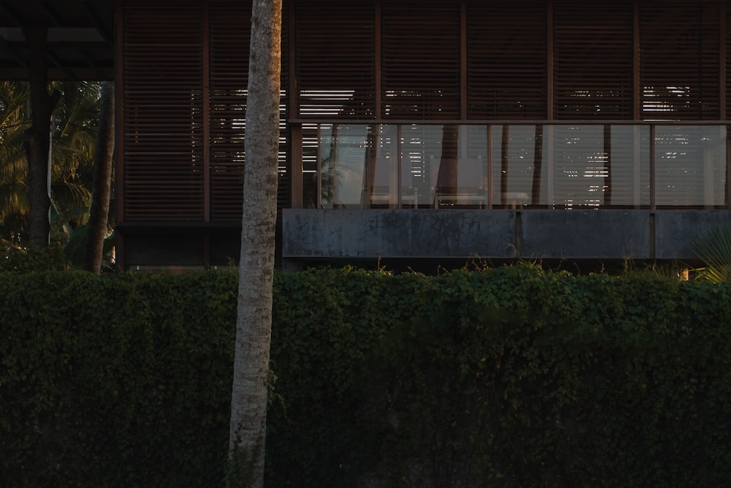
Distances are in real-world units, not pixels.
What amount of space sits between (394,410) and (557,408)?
1.45 m

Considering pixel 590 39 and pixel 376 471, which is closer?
pixel 376 471

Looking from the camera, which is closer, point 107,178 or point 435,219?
point 435,219

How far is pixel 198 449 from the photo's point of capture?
33.6ft

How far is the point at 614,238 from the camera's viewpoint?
12.5 m

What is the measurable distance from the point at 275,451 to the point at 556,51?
7670 millimetres

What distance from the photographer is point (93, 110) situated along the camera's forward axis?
38640 mm

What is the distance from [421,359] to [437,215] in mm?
3000

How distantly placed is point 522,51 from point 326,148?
12.5 ft

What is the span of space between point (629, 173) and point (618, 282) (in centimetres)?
322

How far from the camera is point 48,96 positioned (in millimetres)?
18483

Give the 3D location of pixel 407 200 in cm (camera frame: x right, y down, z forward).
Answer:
(48, -49, 1280)

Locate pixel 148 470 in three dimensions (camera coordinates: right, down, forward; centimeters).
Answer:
(-192, 202, 1034)

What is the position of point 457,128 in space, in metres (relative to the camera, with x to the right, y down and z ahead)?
(1.06, -1.34, 12.91)

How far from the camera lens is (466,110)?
15.3 meters

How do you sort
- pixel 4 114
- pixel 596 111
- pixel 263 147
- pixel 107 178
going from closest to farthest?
pixel 263 147, pixel 596 111, pixel 107 178, pixel 4 114

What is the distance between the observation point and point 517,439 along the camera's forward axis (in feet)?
32.7

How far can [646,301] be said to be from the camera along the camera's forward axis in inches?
381

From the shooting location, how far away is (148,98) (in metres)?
15.5

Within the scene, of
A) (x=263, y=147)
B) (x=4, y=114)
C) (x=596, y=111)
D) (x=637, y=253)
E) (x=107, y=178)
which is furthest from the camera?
(x=4, y=114)

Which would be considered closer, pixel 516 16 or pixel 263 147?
pixel 263 147

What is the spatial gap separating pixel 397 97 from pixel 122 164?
379 centimetres

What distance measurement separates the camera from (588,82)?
15.3 meters
